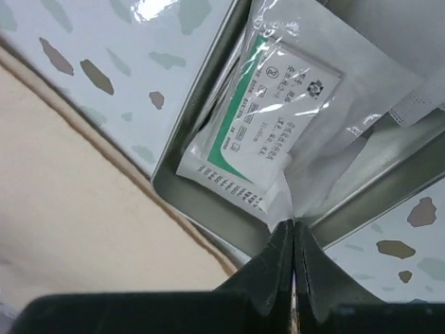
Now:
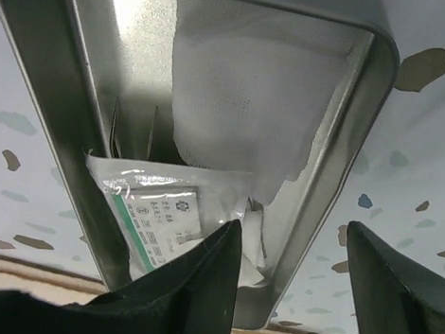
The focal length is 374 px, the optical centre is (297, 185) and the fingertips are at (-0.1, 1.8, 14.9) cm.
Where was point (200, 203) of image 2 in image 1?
[332, 96]
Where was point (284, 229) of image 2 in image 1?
[364, 178]
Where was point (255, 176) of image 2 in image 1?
[419, 86]
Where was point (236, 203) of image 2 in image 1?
[364, 117]
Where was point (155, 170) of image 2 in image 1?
[325, 31]
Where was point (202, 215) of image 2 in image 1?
[321, 111]
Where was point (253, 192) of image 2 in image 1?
[398, 107]
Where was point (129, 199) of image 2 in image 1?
[270, 51]
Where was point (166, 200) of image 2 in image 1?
[305, 72]
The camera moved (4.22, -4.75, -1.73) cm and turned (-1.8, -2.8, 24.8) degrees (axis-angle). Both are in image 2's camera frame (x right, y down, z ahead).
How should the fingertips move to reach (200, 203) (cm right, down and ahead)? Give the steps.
Same point in image 1: (332, 96)
Lens distortion: small
Corrected for the turn = (332, 96) rotated by (1.8, 2.8, -24.8) degrees = (307, 73)
Parallax in y = 73 - 203 = -130 px
Pixels from centre = 73 - 185 = -112 px
Depth = (focal length * move down - pixels from centre * move ahead) / parallax = (374 * (-4.75) - (-112) * (-1.73)) / (-130) = (-1776.5 - 193.76) / (-130) = -1970.26 / (-130) = 15.2 cm
Right of the camera = (x - centre x) * depth / focal length = (200 - 297) * 15.2 / 374 = -3.9 cm
Down from the camera = (y - centre y) * depth / focal length = (203 - 185) * 15.2 / 374 = 0.7 cm
Offset = (right, down, depth) - fingertips = (-3.9, 0.7, 15.2) - (-0.1, 1.8, 14.9) = (-3.8, -1.1, 0.3) cm
Between the fingers? maybe
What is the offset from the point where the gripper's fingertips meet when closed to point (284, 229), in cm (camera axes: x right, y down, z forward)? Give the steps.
Same point in image 1: (364, 178)
Lens distortion: small
Corrected for the turn = (364, 178) rotated by (1.8, 2.8, -24.8) degrees = (371, 135)
Parallax in y = 135 - 229 = -94 px
Pixels from centre = 135 - 185 = -50 px
Depth = (focal length * move down - pixels from centre * move ahead) / parallax = (374 * (-4.75) - (-50) * (-1.73)) / (-94) = (-1776.5 - 86.5) / (-94) = -1863 / (-94) = 19.8 cm
Right of the camera = (x - centre x) * depth / focal length = (284 - 297) * 19.8 / 374 = -0.7 cm
Down from the camera = (y - centre y) * depth / focal length = (229 - 185) * 19.8 / 374 = 2.3 cm
Offset = (right, down, depth) - fingertips = (-0.7, 2.3, 19.8) - (-0.1, 1.8, 14.9) = (-0.6, 0.5, 4.9) cm
Between the fingers? no
